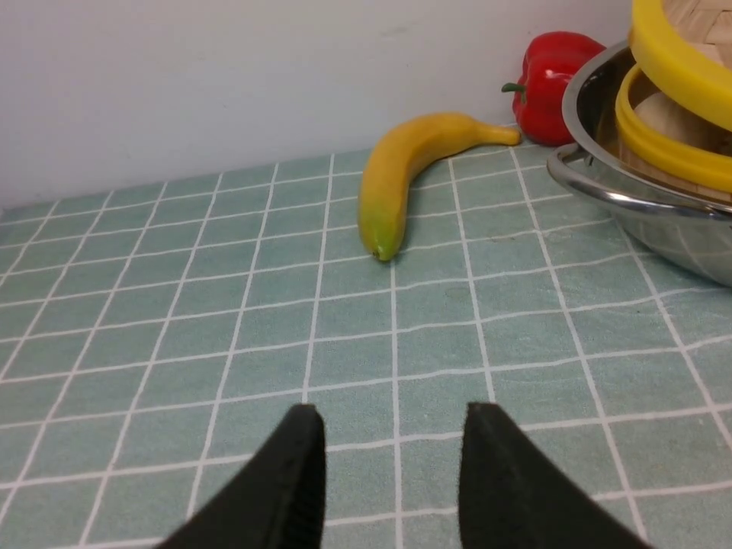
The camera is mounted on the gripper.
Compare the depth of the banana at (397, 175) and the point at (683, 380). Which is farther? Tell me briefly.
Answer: The banana at (397, 175) lies farther out.
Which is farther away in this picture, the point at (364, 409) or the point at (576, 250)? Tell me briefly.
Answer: That's the point at (576, 250).
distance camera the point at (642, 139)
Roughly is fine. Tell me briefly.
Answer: 36 centimetres, roughly.
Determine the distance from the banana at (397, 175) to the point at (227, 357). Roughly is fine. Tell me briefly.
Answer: approx 17 centimetres
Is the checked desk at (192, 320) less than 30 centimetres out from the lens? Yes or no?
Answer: No.
